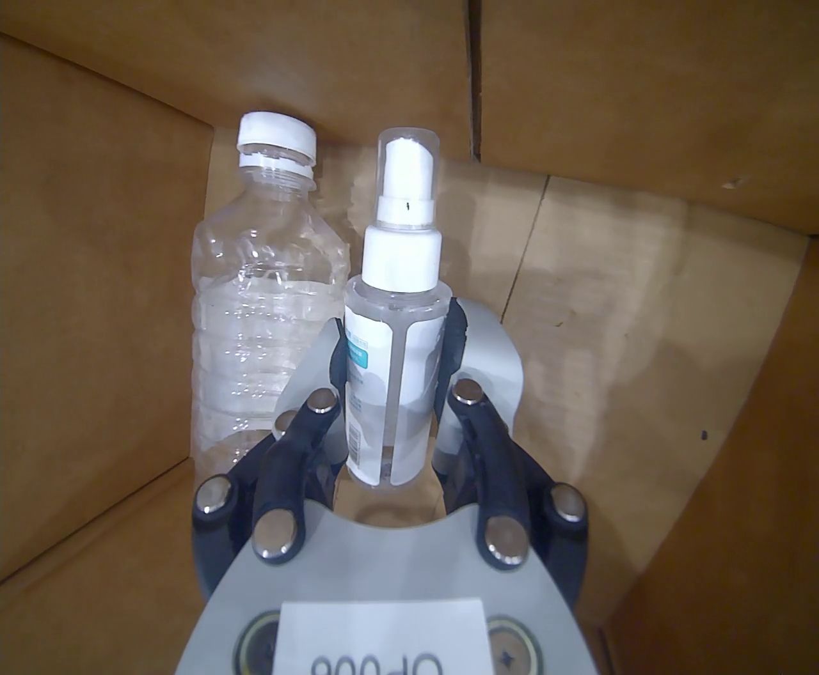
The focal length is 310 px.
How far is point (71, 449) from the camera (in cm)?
14.1
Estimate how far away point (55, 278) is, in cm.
11.8
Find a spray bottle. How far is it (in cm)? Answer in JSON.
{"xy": [397, 305], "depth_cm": 9.6}
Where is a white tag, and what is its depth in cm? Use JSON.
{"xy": [322, 638], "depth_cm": 4.5}
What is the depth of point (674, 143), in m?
0.080
